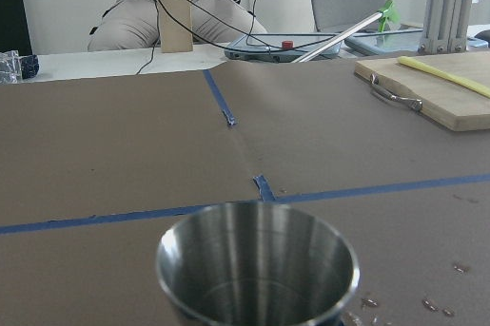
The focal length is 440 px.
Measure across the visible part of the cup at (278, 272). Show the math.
Physical size ≈ 4.6 cm
Opposite edges: (157, 272), (359, 272)
Size in the image = 359 − 157 = 202 px
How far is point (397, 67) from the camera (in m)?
0.608
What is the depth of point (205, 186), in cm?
36.7
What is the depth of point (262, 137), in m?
0.454
